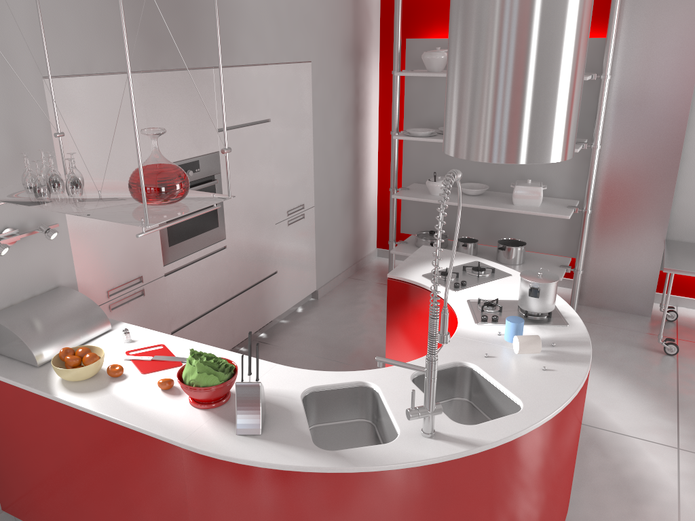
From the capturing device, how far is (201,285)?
393 centimetres

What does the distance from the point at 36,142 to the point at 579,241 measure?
393cm

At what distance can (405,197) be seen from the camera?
17.0ft

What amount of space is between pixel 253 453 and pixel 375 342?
2.66 m

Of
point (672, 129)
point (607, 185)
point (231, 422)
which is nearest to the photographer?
point (231, 422)

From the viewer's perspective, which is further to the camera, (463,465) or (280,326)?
(280,326)

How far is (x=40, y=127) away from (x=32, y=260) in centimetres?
62

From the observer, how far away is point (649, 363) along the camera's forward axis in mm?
4327

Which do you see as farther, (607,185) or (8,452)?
(607,185)

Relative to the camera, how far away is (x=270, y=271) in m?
4.65

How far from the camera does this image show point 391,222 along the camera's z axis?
5564 millimetres

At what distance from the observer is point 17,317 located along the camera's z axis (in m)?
2.64

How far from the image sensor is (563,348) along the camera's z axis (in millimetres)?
2711

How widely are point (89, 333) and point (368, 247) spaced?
380 centimetres

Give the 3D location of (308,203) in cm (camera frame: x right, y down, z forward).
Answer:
(-33, -48, 501)

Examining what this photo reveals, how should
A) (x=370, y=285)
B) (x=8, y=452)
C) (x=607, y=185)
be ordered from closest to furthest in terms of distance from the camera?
(x=8, y=452)
(x=607, y=185)
(x=370, y=285)

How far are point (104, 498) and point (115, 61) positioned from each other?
2072 mm

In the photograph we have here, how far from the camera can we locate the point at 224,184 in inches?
157

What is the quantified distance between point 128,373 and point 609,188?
3992 mm

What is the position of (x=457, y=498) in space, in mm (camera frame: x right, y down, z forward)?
(380, 825, 2088)

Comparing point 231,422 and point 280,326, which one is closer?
point 231,422

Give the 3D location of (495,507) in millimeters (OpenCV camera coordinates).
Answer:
(538, 901, 2192)

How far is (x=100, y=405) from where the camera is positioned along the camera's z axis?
229cm
